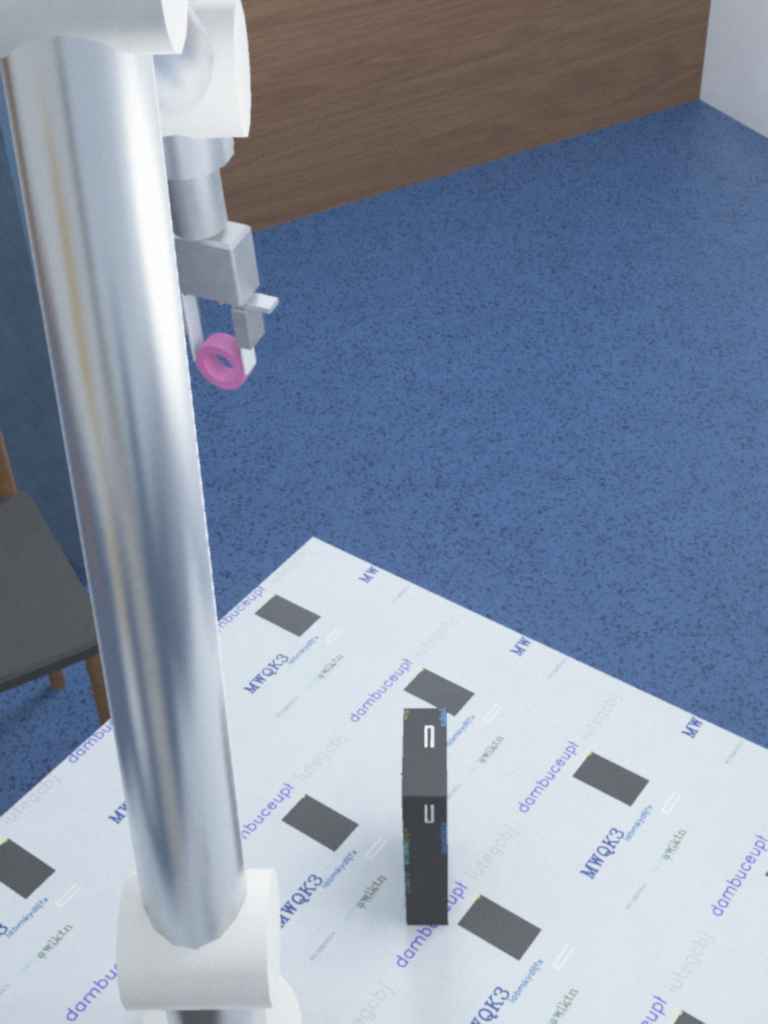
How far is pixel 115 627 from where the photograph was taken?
34.73 inches

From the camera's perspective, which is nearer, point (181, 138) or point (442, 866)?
point (181, 138)

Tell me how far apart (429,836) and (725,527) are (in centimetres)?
187.4

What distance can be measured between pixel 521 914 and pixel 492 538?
5.509 feet

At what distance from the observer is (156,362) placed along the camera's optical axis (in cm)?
79.4

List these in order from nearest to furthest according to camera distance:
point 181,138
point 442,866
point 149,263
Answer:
point 149,263 < point 181,138 < point 442,866

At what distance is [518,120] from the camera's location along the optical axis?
13.514ft

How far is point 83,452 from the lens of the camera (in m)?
0.82

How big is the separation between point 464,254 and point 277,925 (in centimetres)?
285.5

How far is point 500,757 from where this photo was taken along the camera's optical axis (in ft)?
4.58

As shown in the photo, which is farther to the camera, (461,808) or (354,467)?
(354,467)

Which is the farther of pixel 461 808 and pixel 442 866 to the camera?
pixel 461 808

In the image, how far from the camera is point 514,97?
4066 millimetres

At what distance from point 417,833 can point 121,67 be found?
2.244ft

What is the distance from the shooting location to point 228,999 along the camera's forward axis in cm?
103.5

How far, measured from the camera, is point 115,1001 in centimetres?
121.0

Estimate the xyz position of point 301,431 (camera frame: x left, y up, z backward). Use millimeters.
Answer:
(184, 179, -3203)

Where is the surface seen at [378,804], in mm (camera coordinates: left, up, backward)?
(5, -276, -1357)

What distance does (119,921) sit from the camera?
3.388ft

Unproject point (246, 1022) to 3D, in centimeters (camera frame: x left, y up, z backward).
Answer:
(10.5, -39.1, -110.2)

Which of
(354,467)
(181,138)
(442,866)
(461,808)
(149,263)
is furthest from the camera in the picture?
(354,467)

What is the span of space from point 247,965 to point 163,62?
24.22 inches

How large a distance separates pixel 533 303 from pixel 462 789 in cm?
235.7
